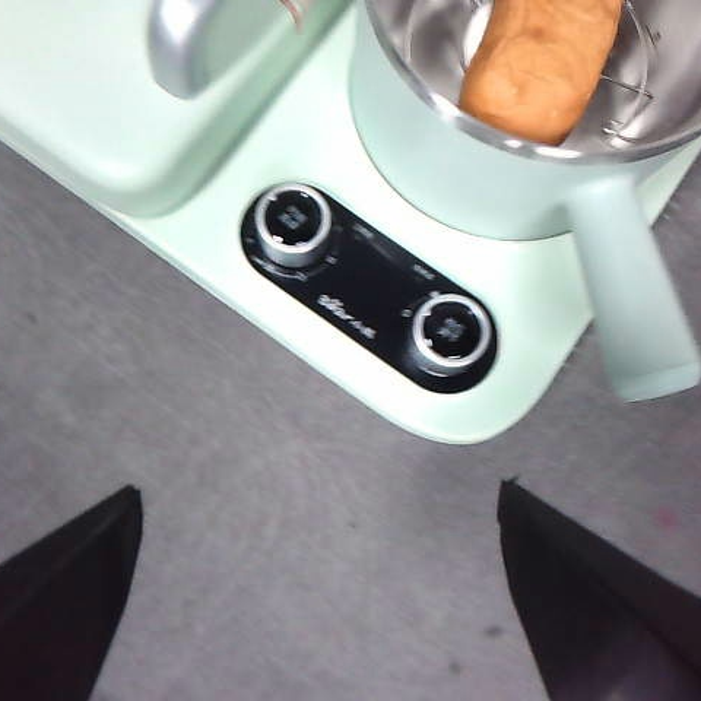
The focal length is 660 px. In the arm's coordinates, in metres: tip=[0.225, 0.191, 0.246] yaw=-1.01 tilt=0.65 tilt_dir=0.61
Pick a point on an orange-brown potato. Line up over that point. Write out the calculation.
Orange-brown potato: pixel (539, 63)
Spot straight below the gripper: (331, 524)
Gap right in the picture ≈ 0.075 m
Gap up in the picture ≈ 0.161 m
Picture right, in the arm's axes = (cos(yaw), sin(yaw)) = (cos(-1.01), sin(-1.01)) = (0.532, -0.847)
Picture up, in the arm's axes = (-sin(yaw), cos(yaw)) = (0.847, 0.532)
Move = gap right × picture right + gap up × picture up = 0.075 × (0.532, -0.847) + 0.161 × (0.847, 0.532) = (0.176, 0.022) m
Target = tip + move = (0.225, 0.191) + (0.176, 0.022) = (0.401, 0.213) m
Length of the move = √(0.176² + 0.022²) = 0.177 m
Already lined up (within 0.02 m)? 0.177 ≥ 0.02, so no
